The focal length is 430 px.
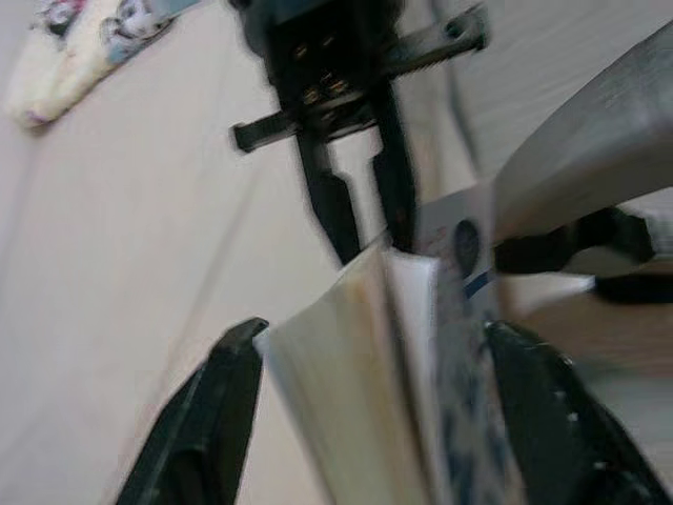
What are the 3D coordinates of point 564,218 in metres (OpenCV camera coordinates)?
(0.187, -0.028, 0.357)

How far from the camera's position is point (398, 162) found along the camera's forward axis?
0.168 m

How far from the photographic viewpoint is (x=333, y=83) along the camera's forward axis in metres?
0.156

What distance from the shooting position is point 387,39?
15.2 cm

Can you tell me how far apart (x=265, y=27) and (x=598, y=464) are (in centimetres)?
15.6

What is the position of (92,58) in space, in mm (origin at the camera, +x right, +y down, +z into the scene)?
(-463, -364, 810)

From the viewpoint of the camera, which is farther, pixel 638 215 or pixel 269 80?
pixel 638 215

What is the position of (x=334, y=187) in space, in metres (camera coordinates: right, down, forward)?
(-0.002, -0.028, 0.191)

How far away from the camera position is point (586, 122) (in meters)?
0.288

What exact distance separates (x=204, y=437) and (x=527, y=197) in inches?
13.27

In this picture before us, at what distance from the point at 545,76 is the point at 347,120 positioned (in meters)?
0.799

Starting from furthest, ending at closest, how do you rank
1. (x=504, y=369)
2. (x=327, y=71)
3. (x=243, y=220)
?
(x=243, y=220) → (x=327, y=71) → (x=504, y=369)

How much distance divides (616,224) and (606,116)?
23.1 cm

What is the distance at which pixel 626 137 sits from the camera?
0.873 feet

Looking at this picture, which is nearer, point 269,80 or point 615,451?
point 615,451

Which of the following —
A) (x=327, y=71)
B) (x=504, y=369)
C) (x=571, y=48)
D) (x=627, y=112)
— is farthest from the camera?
(x=571, y=48)

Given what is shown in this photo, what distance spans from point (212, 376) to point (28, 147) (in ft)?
3.695

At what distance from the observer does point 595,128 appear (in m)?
0.282

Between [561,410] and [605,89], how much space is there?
28.0 cm

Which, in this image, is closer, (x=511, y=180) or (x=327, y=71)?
(x=327, y=71)

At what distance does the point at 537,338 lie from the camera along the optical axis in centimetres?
9.4

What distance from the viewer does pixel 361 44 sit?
5.80 inches

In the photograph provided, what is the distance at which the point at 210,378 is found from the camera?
81 mm
